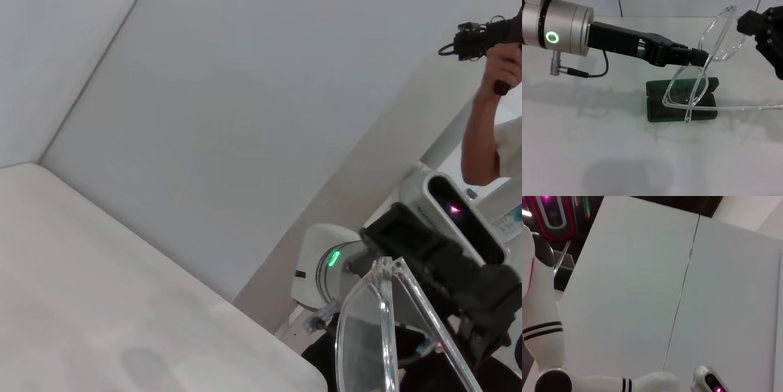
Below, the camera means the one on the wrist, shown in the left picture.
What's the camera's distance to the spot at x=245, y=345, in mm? 734 millimeters or so.
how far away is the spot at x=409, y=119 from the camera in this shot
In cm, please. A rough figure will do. Roughly 169 centimeters from the viewpoint.
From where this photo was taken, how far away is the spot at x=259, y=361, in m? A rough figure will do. Approximately 0.72 meters.
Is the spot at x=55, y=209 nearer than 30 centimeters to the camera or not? no
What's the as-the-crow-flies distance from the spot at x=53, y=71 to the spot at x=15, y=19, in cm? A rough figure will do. About 14 centimeters, straight-line.
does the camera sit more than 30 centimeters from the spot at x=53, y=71 yes
